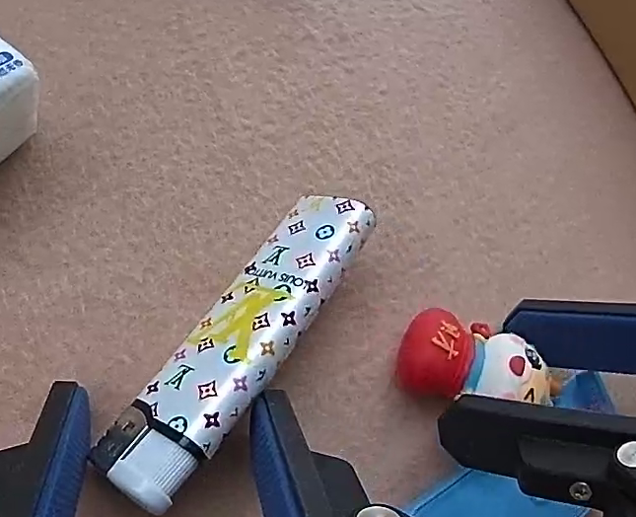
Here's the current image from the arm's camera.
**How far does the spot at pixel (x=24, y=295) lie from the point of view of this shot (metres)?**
0.120 metres.

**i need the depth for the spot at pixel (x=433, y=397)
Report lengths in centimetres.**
15.0 centimetres.

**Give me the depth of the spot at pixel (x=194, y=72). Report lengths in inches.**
6.2 inches.

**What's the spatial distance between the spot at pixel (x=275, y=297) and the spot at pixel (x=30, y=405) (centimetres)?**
5.7 centimetres.

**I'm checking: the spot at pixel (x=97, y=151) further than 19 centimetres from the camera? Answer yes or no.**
No.

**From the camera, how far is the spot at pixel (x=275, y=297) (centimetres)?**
12.6 centimetres.

